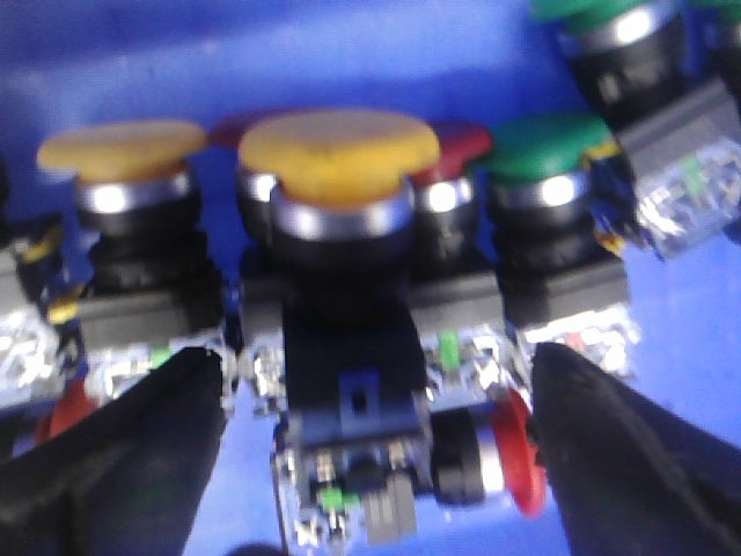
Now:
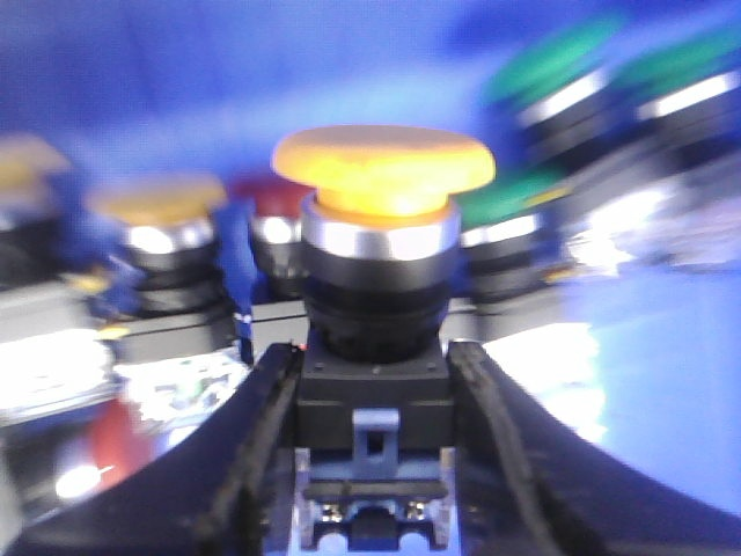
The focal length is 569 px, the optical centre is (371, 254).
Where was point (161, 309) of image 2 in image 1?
[127, 284]
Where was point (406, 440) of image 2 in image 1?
moved
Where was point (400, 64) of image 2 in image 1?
out of view
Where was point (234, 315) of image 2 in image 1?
[220, 290]
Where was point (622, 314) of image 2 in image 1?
[693, 288]
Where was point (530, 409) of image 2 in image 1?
on the gripper
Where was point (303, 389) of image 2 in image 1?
on the gripper
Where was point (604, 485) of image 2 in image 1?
on the gripper
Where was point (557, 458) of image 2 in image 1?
on the gripper
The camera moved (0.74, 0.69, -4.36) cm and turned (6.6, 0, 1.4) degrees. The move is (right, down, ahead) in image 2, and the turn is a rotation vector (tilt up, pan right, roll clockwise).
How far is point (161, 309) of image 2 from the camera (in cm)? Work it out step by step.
Match in image 1: (127, 284)
Lens distortion: small
Without the rotation = (127, 284) rotated by (-6.6, 0, -1.4) degrees = (125, 356)
Parallax in y = 356 - 309 = 47 px
Pixels from centre = 356 - 254 = 102 px
Depth = (focal length * move down - pixels from centre * move ahead) / parallax = (569 * 0.69 - 102 * (-4.36)) / 47 = (392.61 - (-444.72)) / 47 = 837.33 / 47 = 17.8 cm
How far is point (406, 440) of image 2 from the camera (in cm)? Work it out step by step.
Match in image 1: it moved, so can't triangulate
Depth by eye ~ 9.9 cm
